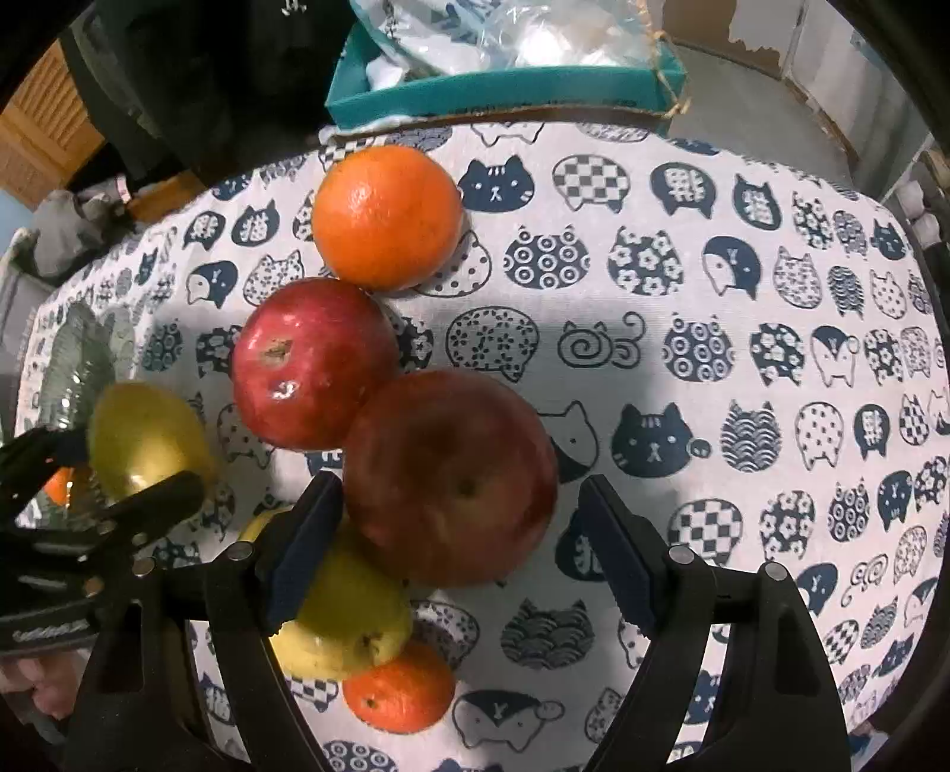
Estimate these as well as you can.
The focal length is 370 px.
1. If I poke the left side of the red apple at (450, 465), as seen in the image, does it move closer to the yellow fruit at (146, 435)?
No.
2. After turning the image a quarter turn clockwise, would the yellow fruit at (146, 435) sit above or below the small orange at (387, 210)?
Above.
